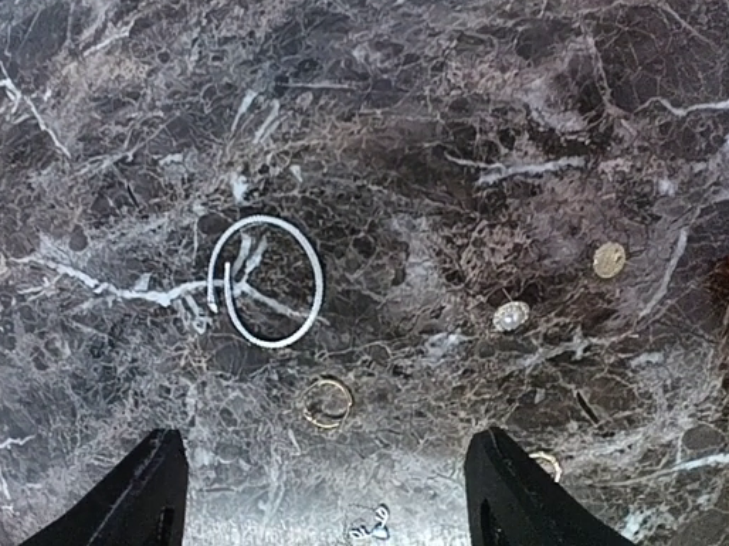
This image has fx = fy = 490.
Query: If the gripper's lateral error is its position minus the gold bead at (610, 258)'s, with leftward positive in the camera view, is that error negative or positive?
Result: positive
Query: If the camera image were accidentally flipped horizontally once, which side of the gripper would the pale stud be on, left or right?
Result: left
Query: Suppose a robot must pull the pale stud, not push it, so it ends up further off-centre in the image. Which side of the pale stud should the gripper hold, left or right?
Result: right
